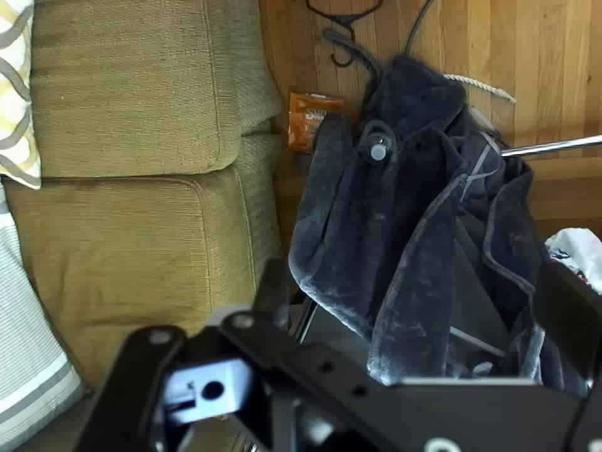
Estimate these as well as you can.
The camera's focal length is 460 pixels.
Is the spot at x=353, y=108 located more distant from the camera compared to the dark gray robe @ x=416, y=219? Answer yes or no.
Yes.
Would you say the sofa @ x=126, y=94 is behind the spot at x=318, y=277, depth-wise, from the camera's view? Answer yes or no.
Yes.
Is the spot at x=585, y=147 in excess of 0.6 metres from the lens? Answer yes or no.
Yes.
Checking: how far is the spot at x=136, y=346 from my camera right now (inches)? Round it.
The camera sees the spot at x=136, y=346 at a depth of 4 inches.
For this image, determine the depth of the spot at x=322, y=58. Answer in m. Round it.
In this image, the depth of the spot at x=322, y=58 is roughly 1.11 metres.
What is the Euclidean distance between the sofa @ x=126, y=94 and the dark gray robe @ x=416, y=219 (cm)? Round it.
distance from the sofa @ x=126, y=94 to the dark gray robe @ x=416, y=219 is roughly 53 centimetres
